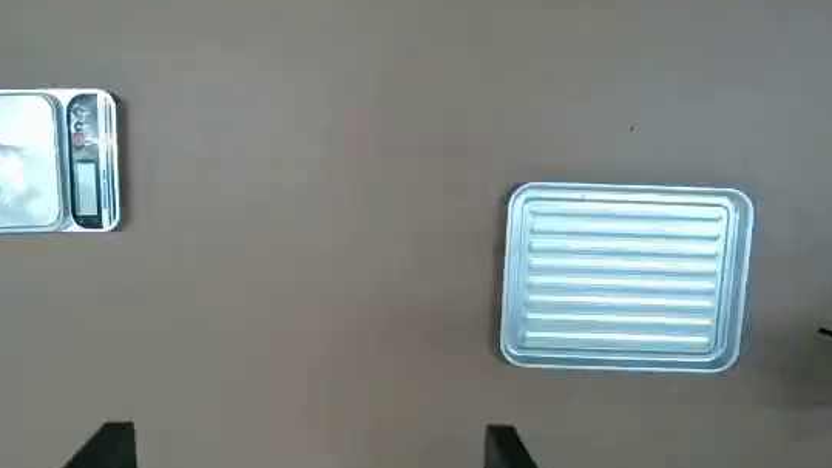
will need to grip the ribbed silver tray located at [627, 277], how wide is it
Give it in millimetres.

258 mm

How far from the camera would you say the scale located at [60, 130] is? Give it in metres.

0.620 m

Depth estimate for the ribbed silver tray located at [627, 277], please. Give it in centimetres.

64.0 cm

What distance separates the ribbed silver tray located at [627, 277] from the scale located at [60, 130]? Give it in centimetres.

61.9 cm

